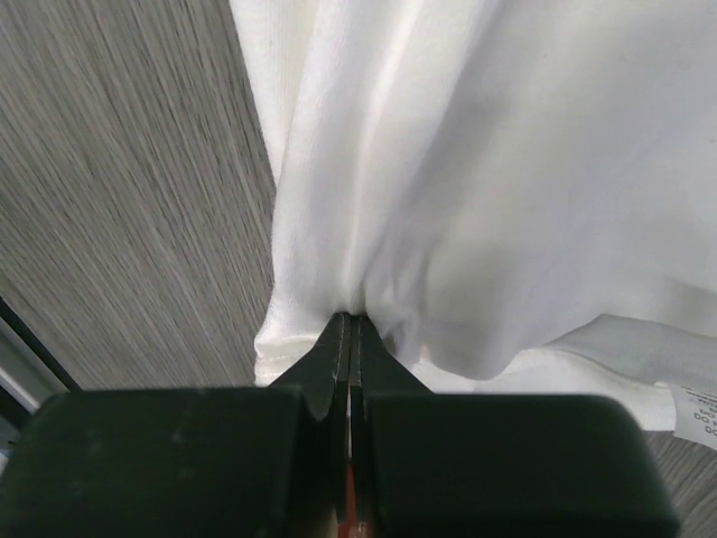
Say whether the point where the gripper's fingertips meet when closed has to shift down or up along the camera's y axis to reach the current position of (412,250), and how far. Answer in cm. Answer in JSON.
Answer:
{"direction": "up", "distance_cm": 2.3}

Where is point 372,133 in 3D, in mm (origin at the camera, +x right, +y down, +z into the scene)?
(3, -32, 103)

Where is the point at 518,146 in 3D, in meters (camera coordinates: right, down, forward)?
(0.037, -0.029, 0.104)

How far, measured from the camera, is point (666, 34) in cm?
8.4

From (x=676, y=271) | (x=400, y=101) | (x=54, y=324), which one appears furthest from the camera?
(x=54, y=324)

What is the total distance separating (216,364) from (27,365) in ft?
0.41

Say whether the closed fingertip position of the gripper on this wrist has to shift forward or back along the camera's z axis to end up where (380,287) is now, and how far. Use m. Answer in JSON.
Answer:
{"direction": "back", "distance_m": 0.021}

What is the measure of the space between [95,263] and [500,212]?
134 millimetres

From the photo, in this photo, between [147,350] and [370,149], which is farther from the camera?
[147,350]

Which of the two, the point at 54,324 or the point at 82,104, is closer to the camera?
the point at 82,104

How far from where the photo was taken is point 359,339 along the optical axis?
113 mm

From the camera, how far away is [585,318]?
0.14 m

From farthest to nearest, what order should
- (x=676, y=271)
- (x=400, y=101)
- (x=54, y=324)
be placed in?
(x=54, y=324)
(x=676, y=271)
(x=400, y=101)

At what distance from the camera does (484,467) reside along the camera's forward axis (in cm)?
3.1

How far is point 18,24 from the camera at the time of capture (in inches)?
3.93

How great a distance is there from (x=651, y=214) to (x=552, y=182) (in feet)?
0.10

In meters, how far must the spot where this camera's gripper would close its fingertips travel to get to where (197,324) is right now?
0.06

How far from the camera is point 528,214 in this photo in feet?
0.37

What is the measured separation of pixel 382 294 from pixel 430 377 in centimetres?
4.3

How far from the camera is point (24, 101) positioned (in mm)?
113

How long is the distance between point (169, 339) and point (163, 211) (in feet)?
0.22

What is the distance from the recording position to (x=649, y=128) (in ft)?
0.32

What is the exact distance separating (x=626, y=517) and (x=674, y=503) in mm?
236

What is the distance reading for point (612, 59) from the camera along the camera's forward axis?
88 mm

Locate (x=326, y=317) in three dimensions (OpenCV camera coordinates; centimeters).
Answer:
(-1.0, 1.5, 13.4)

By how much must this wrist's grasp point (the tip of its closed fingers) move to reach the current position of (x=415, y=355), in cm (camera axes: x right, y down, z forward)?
(2.1, 1.1, -0.1)
